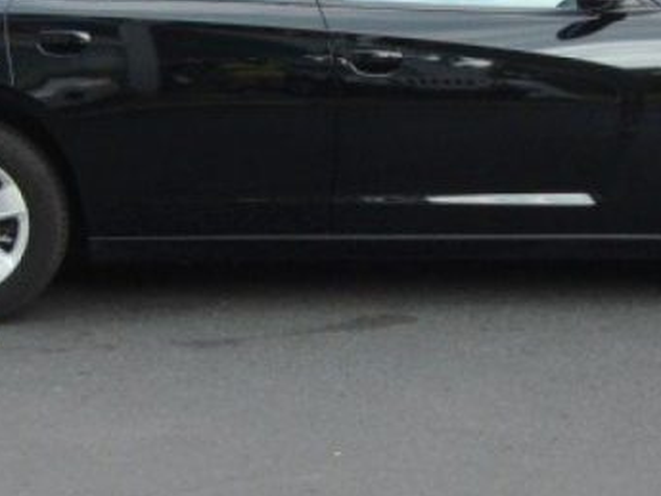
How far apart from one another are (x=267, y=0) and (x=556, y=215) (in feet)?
4.07

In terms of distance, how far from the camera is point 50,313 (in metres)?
6.33

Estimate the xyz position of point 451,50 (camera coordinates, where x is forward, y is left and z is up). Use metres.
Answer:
(5.97, -0.41, 0.67)

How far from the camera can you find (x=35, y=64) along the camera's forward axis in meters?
5.98

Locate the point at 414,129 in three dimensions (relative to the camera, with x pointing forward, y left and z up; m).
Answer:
(6.00, -0.29, 0.40)

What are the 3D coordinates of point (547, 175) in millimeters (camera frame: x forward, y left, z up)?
(6041, -742, 250)

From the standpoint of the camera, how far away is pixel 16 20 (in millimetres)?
6005

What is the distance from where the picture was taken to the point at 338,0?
607 centimetres

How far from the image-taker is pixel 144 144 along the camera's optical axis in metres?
6.03

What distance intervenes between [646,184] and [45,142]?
82.0 inches

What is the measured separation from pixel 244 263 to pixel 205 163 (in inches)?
36.0

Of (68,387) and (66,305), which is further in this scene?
(66,305)

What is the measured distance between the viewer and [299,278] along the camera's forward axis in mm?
6729

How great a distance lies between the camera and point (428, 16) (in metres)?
6.03

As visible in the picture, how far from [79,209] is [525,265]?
5.98 ft

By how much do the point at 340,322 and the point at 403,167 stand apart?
1.92ft

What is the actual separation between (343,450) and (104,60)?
6.07 ft

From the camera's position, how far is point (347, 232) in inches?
240

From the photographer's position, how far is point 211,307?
637cm
